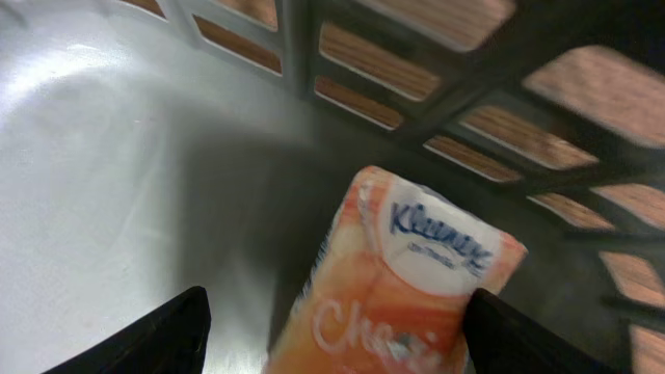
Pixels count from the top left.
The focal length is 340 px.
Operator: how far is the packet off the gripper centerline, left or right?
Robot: 2.0 cm right
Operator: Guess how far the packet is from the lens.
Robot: 8.6 cm
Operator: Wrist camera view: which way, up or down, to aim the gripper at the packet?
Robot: up
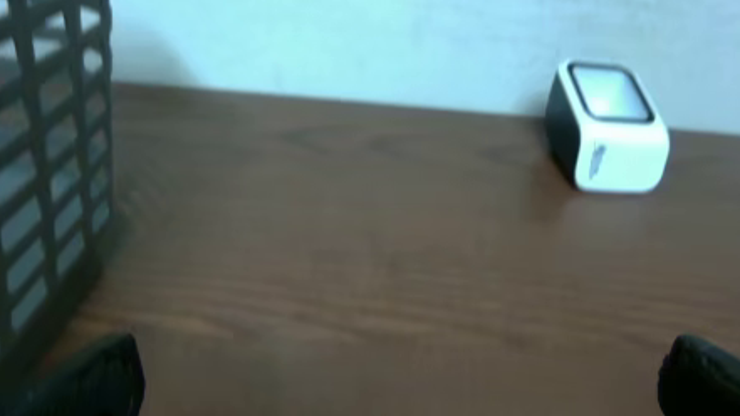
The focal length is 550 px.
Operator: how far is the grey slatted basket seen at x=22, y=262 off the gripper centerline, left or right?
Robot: 16.9 cm left
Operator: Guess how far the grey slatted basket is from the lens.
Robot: 24.4 cm
